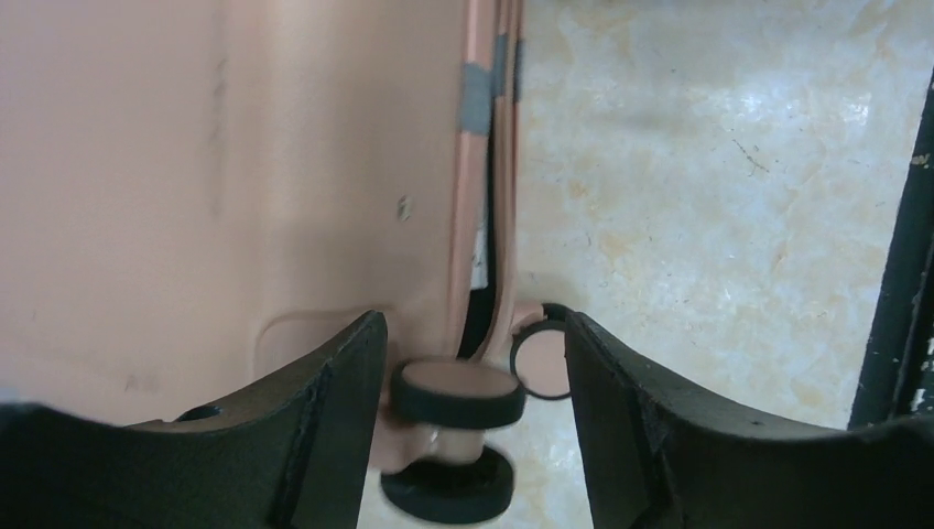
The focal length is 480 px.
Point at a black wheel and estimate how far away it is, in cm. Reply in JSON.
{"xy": [455, 495], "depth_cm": 16.2}
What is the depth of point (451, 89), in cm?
21.0
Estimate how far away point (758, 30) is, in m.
0.320
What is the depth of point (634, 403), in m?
0.086
